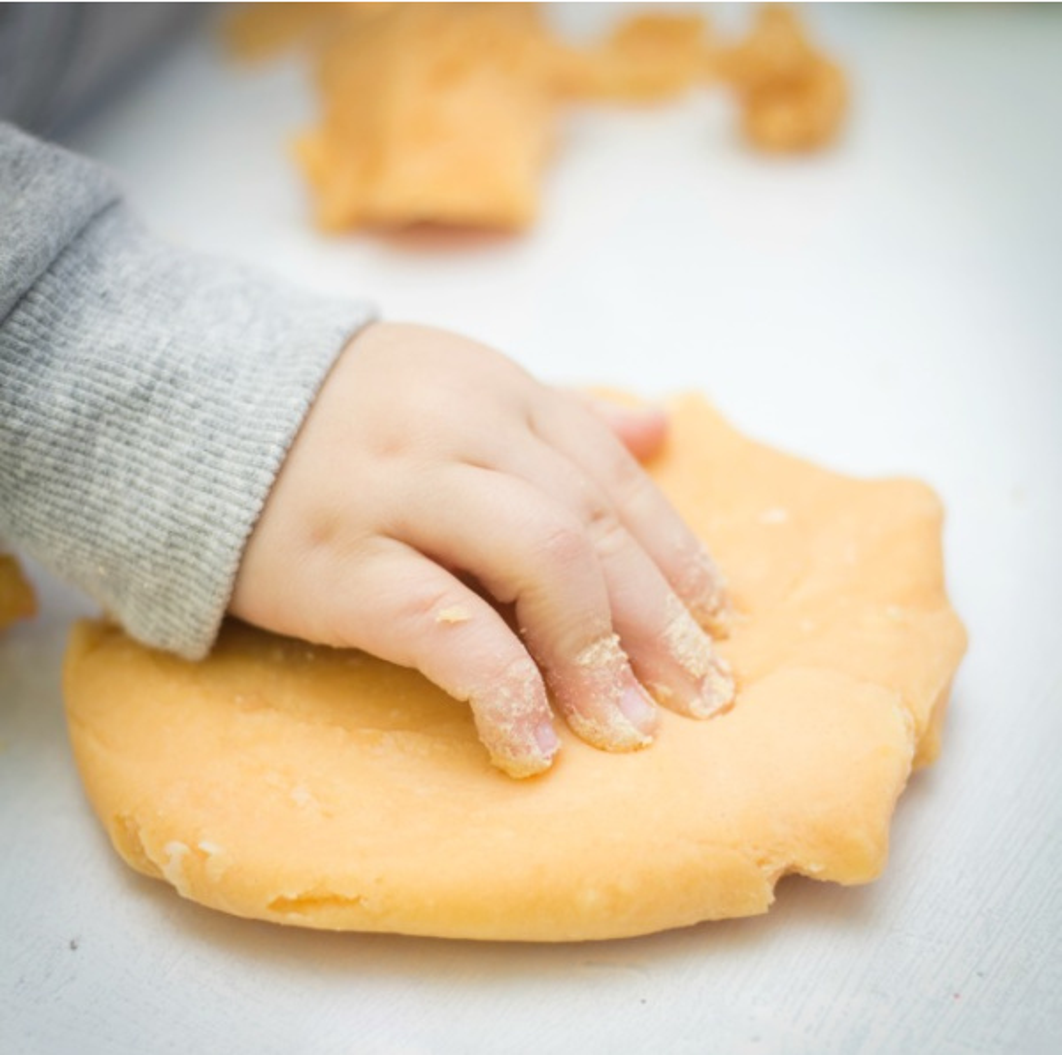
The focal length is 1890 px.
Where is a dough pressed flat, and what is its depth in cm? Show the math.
Position in the image: (590, 829)
Opposite edges: (108, 829), (958, 652)
Apparent size = √((958 - 108)² + (829 - 652)²) = 868 px
Actual size ≈ 17.0 cm
Depth = focal length · actual size / apparent size = 1890 · 17.0 / 868 = 37.0 cm
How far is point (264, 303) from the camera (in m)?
0.410
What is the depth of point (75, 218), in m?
0.400
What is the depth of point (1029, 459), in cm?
46.9
